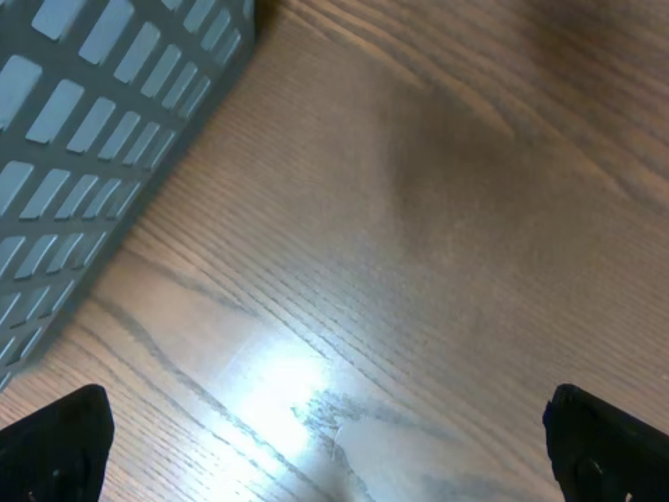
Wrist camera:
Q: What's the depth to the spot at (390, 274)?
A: I'd say 0.292 m.
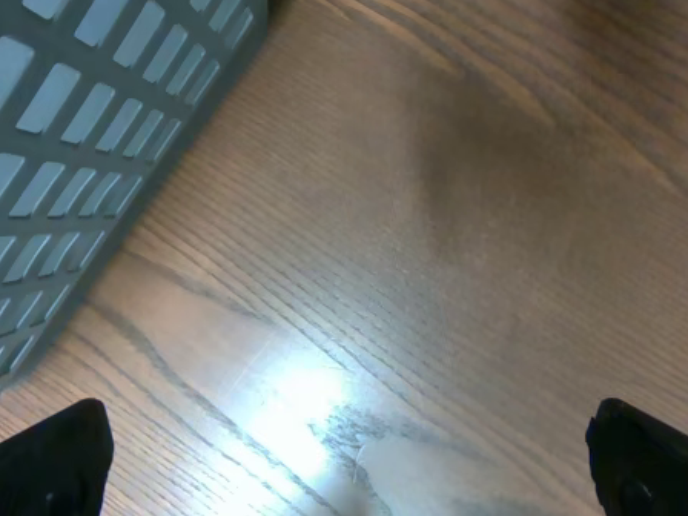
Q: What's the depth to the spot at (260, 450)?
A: I'd say 0.305 m.
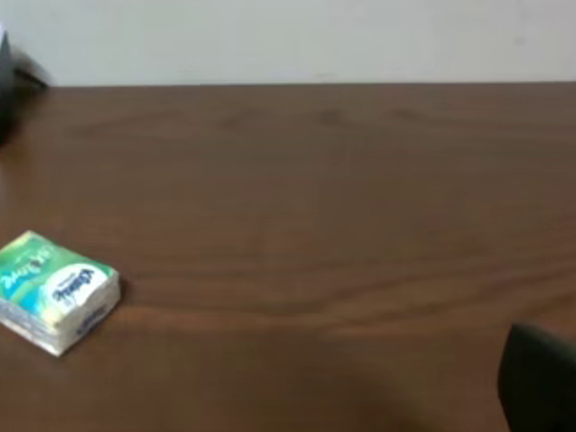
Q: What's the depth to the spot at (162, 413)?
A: I'd say 0.279 m.
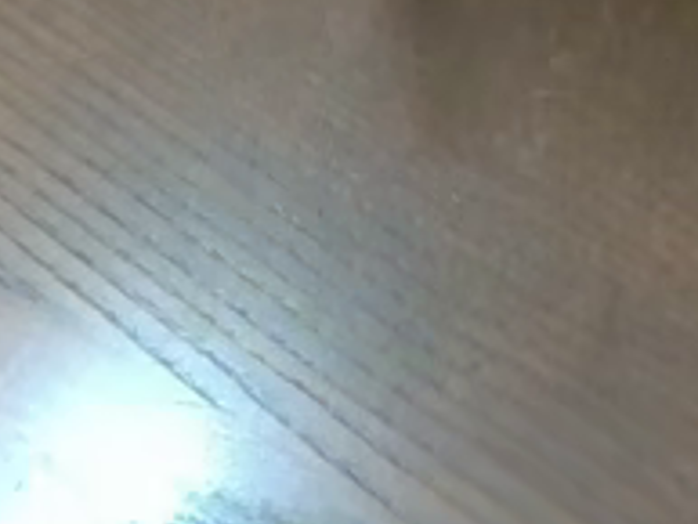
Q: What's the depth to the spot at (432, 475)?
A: I'd say 0.301 m.
